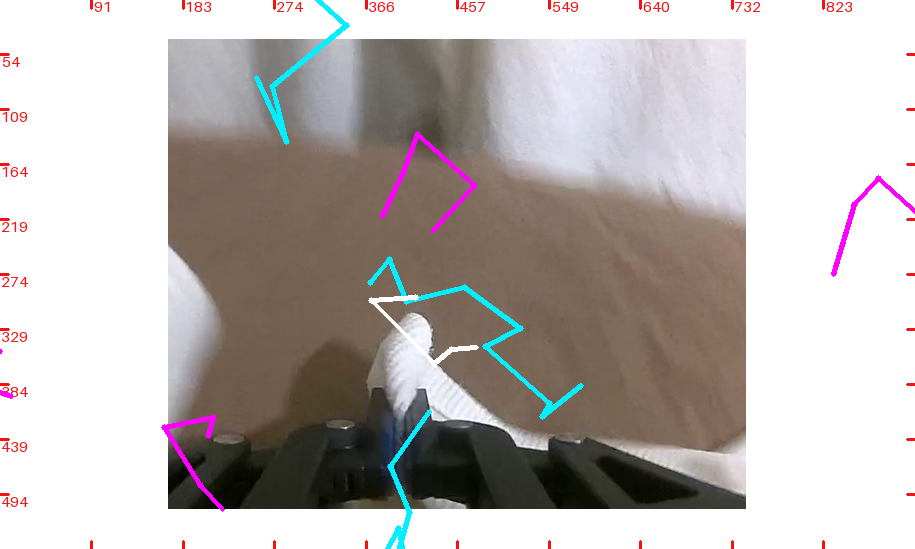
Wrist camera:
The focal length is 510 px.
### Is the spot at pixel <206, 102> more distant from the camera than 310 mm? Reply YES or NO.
YES

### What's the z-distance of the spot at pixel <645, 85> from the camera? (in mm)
484 mm

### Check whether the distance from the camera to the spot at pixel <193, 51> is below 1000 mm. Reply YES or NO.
YES

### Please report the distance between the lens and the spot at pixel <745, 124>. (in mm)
508 mm

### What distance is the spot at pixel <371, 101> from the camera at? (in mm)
487 mm

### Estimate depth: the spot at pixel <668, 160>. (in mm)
520 mm

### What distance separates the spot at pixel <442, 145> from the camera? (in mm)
462 mm

